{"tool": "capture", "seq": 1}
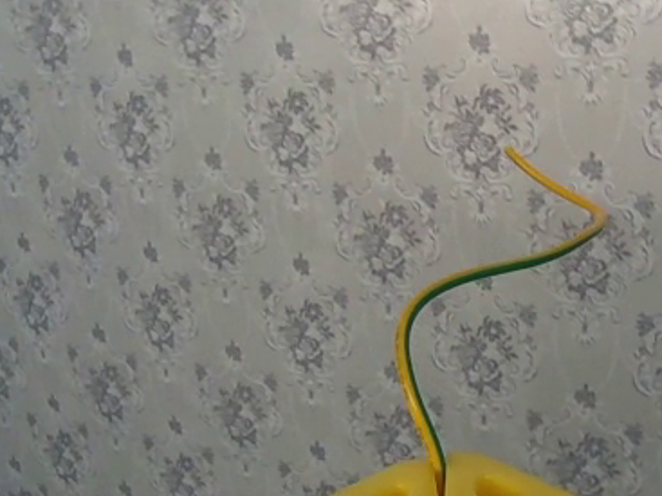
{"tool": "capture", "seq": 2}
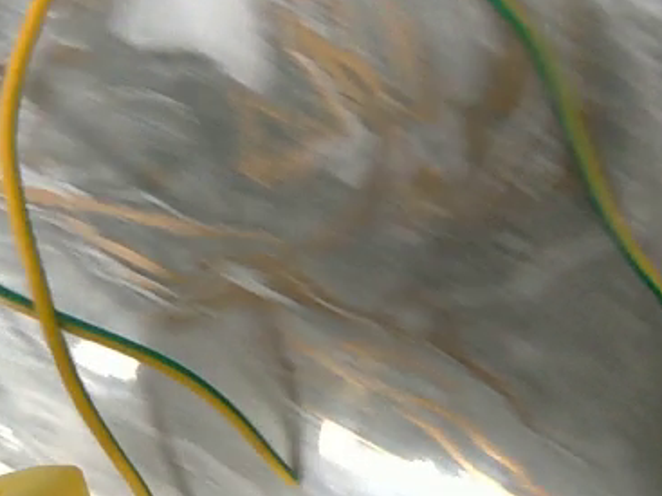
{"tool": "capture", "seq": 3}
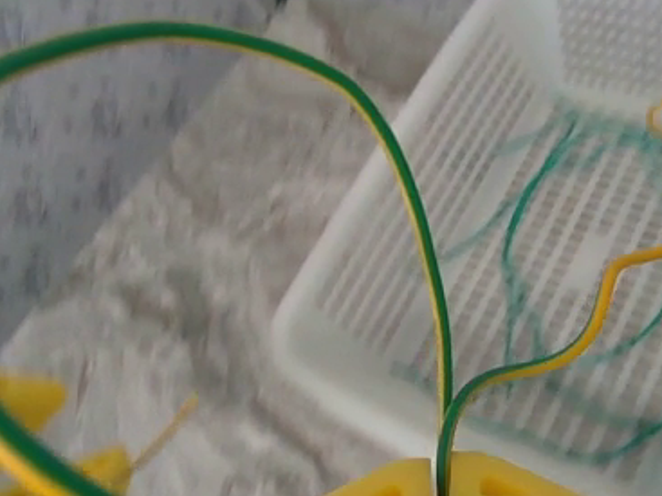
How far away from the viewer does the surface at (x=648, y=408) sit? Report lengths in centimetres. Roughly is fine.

The depth is 41 centimeters.

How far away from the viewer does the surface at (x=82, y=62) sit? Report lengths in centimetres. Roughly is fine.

Maybe 73 centimeters.

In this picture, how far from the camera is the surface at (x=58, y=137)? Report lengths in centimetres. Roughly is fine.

Looks like 74 centimeters.

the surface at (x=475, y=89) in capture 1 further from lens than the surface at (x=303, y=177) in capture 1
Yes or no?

No.

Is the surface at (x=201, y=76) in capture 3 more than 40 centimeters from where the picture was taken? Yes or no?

Yes.

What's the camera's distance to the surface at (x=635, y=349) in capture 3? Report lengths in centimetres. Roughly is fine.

Its depth is about 43 centimeters.

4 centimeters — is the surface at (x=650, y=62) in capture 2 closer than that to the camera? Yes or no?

No.

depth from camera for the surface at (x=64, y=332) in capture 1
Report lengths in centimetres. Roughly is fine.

Approximately 56 centimeters.

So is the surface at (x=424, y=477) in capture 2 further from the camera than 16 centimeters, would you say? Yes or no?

No.

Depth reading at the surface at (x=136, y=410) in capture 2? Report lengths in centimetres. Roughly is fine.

It's roughly 11 centimeters from the lens.

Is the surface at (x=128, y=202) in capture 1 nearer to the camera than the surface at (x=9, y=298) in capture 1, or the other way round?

The surface at (x=128, y=202) in capture 1 is nearer.

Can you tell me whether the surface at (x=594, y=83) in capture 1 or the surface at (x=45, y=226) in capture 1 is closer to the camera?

It's the surface at (x=594, y=83) in capture 1.

